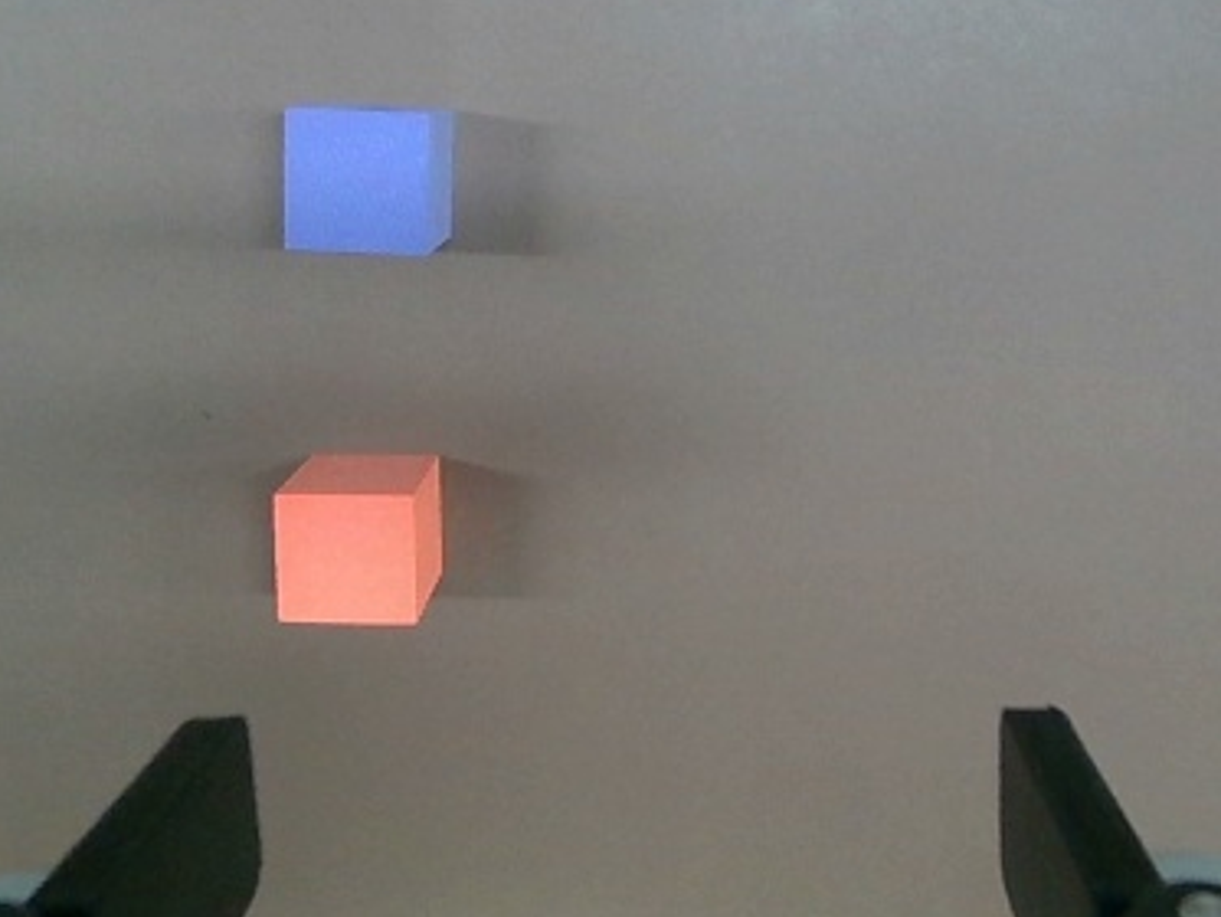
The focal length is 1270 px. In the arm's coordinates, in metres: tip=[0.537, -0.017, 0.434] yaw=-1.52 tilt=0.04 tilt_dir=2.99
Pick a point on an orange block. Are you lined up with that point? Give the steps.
Orange block: pixel (358, 515)
Spot straight below the gripper: (686, 260)
Error right in the picture ≈ -0.144 m
Error up in the picture ≈ -0.103 m
Picture right, in the arm's axes = (cos(yaw), sin(yaw)) = (cos(-1.52), sin(-1.52)) = (0.051, -0.999)
Picture up, in the arm's axes = (-sin(yaw), cos(yaw)) = (0.999, 0.051)
Move = error right · picture right + error up · picture up = -0.144 · (0.051, -0.999) + (-0.103) · (0.999, 0.051) = (-0.110, 0.139) m
Goal = tip + move = (0.537, -0.017) + (-0.110, 0.139) = (0.427, 0.122) m
Length of the move = √((-0.110)² + 0.139²) = 0.177 m
Lined up (within 0.02 m)? 0.177 ≥ 0.02, so no
